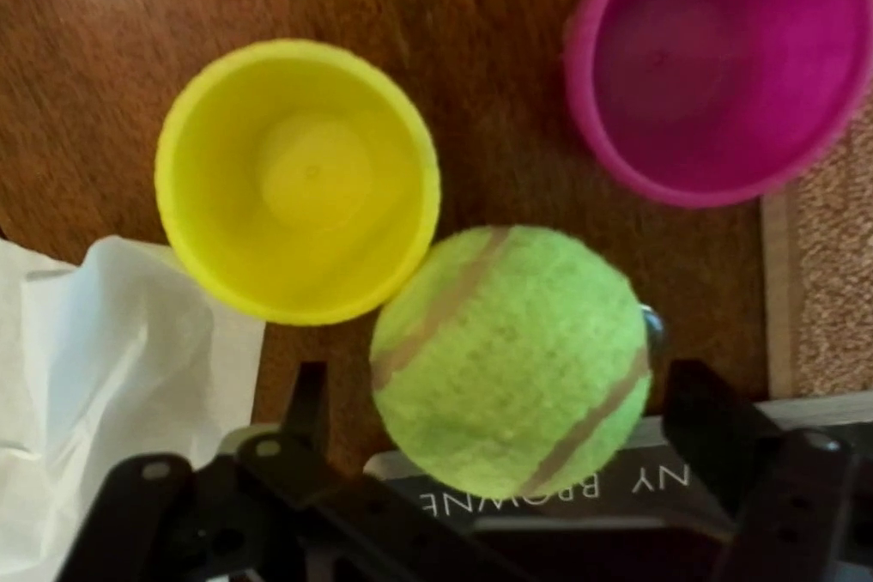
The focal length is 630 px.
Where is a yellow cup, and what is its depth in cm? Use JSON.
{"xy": [313, 171], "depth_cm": 16.0}
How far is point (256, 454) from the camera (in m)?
0.11
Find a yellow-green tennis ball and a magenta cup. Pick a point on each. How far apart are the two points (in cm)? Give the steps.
Yellow-green tennis ball: pixel (515, 362), depth ≈ 12.0 cm
Magenta cup: pixel (661, 62), depth ≈ 15.2 cm
Difference in the image plane ≈ 8.1 cm
Depth difference = 15.2 − 12.0 = 3.2 cm
Total distance = √(difference in the image plane² + depth difference²) = √(8.1² + 3.2²) = 8.7 cm
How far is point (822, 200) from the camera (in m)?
0.16
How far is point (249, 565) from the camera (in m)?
0.12
